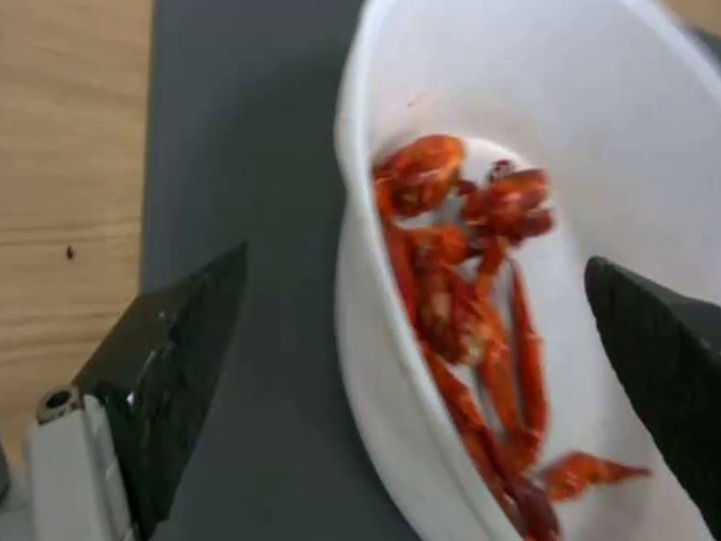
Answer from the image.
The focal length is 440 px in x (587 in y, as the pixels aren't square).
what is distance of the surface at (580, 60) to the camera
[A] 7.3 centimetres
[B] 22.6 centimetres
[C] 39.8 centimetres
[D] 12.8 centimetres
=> B
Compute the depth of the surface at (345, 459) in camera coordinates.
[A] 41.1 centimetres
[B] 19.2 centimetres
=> B
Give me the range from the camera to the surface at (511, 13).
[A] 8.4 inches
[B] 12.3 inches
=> A
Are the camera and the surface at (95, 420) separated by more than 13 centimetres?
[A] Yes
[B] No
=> B
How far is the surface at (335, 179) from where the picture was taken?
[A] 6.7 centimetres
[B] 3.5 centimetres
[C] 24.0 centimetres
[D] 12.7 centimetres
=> C
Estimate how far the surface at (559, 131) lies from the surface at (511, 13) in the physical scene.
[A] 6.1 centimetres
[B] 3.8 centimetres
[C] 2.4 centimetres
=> A
